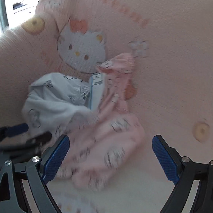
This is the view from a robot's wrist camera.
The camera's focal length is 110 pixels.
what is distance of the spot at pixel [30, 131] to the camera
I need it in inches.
About 6.8 in
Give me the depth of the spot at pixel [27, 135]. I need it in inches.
About 6.7 in
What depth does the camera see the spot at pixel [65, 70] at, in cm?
About 26.7 cm
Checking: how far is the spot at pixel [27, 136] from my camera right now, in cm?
About 17.1 cm
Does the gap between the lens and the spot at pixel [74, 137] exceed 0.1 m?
Yes
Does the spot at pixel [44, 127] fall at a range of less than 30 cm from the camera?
Yes
